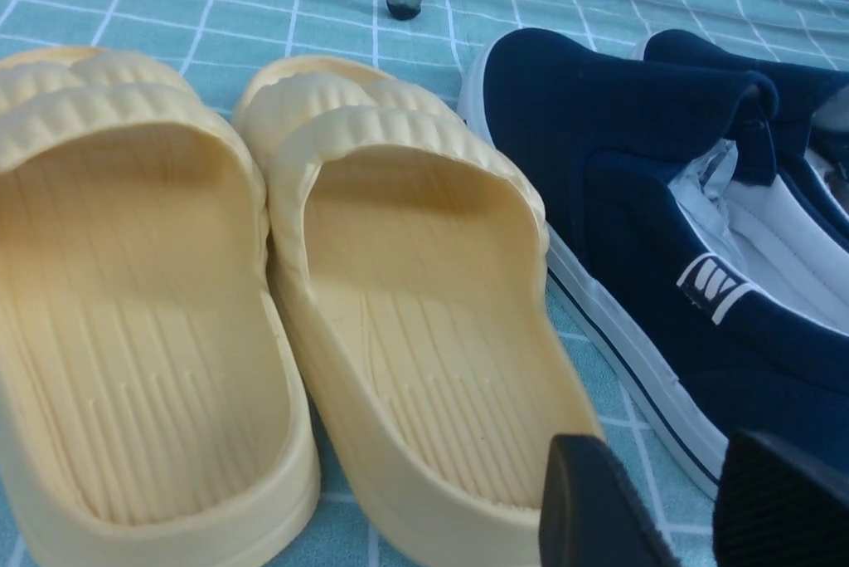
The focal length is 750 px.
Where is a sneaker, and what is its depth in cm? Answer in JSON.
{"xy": [734, 313], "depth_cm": 24.8}
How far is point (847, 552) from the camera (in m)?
0.090
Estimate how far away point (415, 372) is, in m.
0.256
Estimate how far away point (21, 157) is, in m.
0.217
